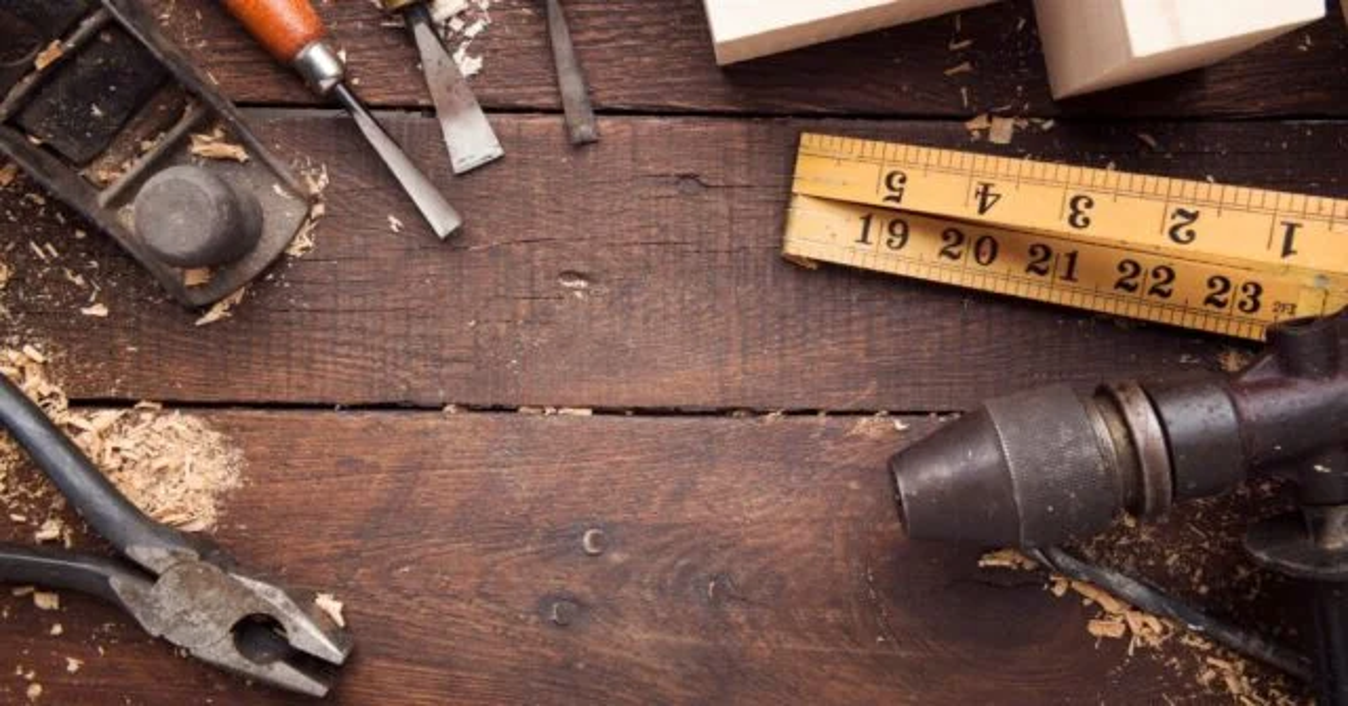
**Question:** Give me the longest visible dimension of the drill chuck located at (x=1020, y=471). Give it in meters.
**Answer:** Probably 0.06 m.

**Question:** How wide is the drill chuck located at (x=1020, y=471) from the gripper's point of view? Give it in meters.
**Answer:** I'd estimate 0.04 m.

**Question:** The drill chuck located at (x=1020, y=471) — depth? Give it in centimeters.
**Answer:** That's 50 cm.

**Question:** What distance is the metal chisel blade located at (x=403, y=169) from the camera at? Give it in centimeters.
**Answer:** It's about 54 cm away.

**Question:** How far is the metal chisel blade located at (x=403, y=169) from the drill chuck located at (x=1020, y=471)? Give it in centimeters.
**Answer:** Estimated: 19 cm.

